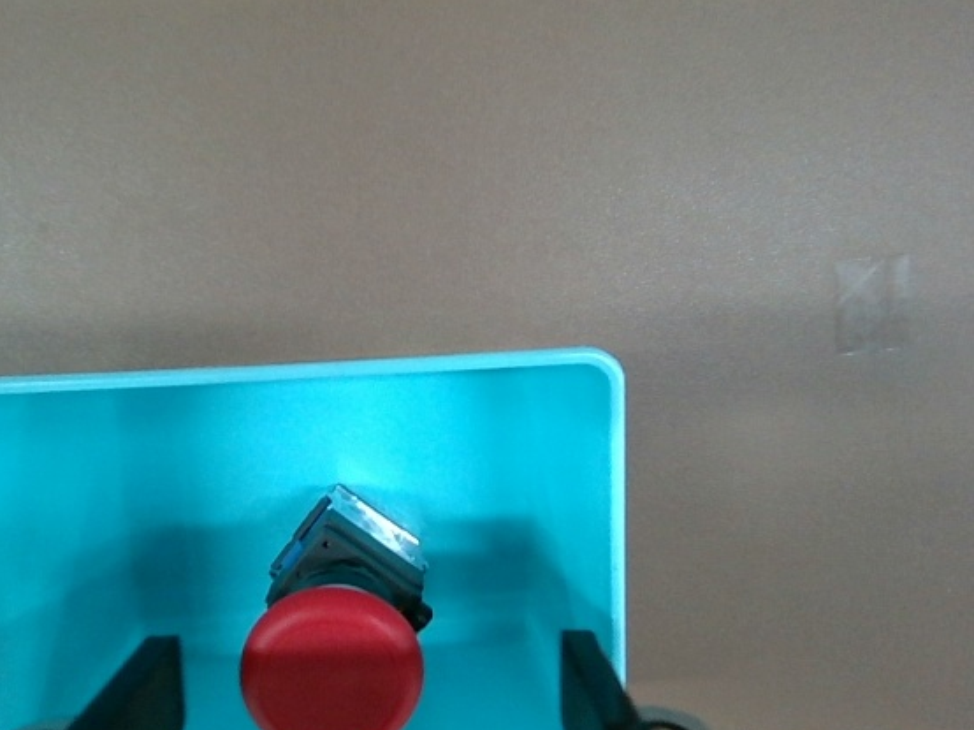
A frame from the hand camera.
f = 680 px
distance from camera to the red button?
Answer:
About 13.9 centimeters
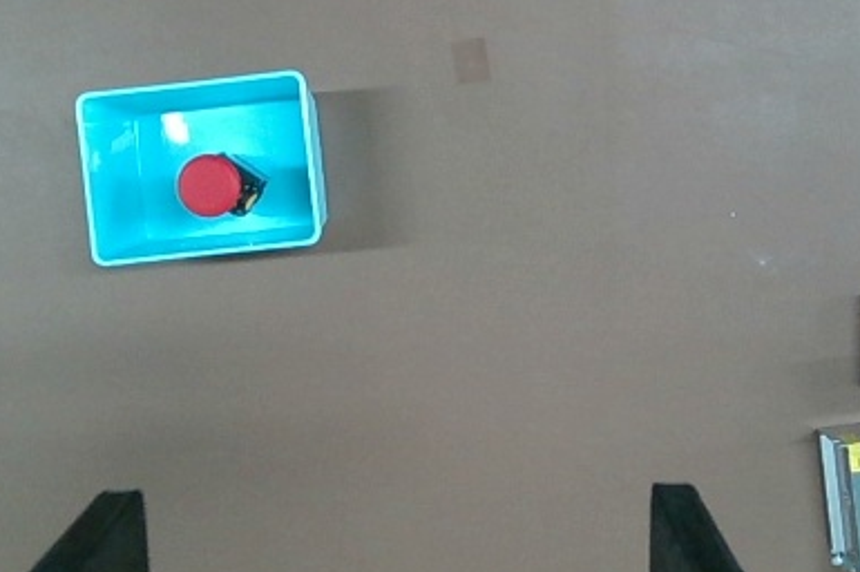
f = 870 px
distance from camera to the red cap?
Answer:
About 52.5 centimeters
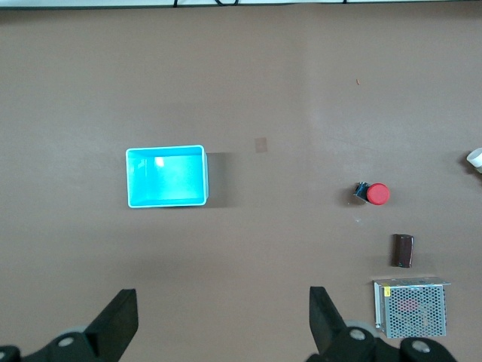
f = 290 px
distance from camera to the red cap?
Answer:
About 50.2 centimeters
